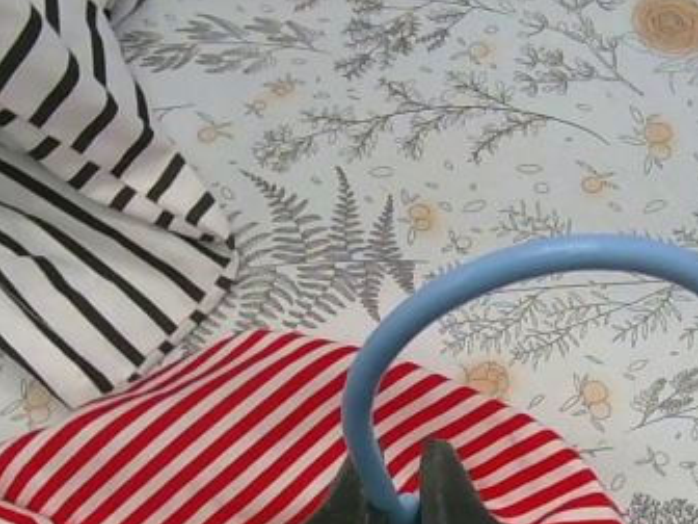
Assess if the point at (302,109) is at a larger distance from the camera than the point at (609,512). Answer yes or no.
Yes
What's the distance from my viewpoint to the point at (460,242)? A rough figure will do.
357 millimeters
How far into the scene is the point at (42,227), counting from the camera? A rough figure will do.
367 millimeters
Between the point at (460,242) and the point at (603,396), how far is it? A rough figure will do.
90 millimeters
